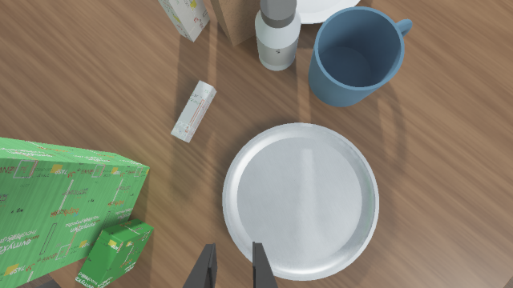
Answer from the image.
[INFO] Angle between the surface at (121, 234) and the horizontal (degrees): 90°
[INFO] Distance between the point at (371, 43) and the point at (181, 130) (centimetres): 21.8 centimeters
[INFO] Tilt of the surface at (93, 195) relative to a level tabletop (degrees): 90°
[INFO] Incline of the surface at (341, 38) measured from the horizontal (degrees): 87°
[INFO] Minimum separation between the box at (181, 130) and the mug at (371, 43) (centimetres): 10.4 centimeters
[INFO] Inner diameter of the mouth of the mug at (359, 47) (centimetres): 7.2 centimeters
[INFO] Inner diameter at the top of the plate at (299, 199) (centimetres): 15.4 centimeters
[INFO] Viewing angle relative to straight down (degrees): 7°
